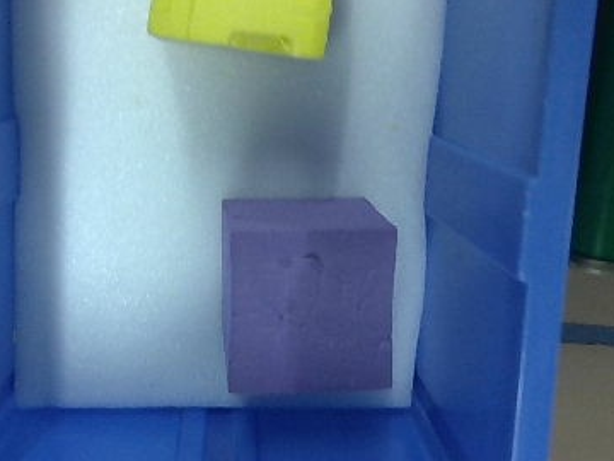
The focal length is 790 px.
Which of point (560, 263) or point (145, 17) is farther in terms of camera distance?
point (145, 17)

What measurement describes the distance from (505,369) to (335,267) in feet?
0.21

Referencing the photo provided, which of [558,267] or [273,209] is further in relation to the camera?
[273,209]

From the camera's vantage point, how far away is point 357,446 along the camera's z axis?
1.073 feet

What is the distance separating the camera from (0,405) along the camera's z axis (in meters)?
0.31

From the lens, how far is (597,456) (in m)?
0.40

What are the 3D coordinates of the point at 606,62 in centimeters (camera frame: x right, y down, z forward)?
(11.1, -6.2, 29.6)

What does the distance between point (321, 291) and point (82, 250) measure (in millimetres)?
110

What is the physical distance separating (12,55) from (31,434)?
15.3 centimetres

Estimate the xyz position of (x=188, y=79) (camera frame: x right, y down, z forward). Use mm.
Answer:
(-47, -60, 313)

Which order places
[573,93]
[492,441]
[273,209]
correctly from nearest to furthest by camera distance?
[573,93]
[492,441]
[273,209]

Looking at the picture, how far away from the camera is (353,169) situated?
0.33 m

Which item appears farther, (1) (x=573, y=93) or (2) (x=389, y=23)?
(2) (x=389, y=23)

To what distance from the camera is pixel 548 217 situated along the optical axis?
22.8 cm

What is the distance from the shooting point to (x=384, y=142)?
326 millimetres

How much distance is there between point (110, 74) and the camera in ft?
1.01

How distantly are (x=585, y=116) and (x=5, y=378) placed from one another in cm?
25.1

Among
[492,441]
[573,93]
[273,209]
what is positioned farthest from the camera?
[273,209]

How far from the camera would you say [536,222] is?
0.23 m

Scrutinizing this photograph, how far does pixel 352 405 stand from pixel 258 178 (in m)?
0.11

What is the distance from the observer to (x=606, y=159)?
0.30 m

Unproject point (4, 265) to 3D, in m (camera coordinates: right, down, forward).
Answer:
(-0.119, 0.014, 0.307)

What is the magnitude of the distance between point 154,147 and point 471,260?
0.436 ft
